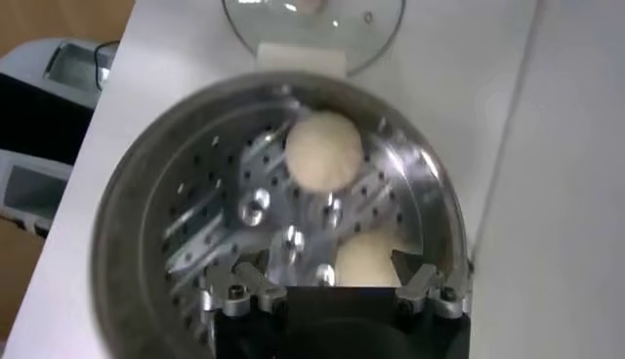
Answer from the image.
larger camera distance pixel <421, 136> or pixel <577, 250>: Pixel <577, 250>
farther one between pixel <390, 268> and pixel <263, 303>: Pixel <390, 268>
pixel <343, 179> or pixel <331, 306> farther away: Pixel <343, 179>
